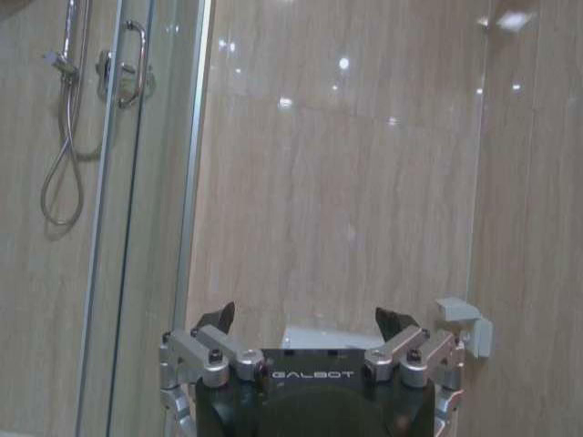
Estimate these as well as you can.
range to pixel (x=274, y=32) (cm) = 113.5
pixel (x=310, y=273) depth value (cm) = 111.3
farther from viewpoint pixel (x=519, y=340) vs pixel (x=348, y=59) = pixel (x=348, y=59)
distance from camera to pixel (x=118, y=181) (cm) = 69.0
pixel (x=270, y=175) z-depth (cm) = 112.7
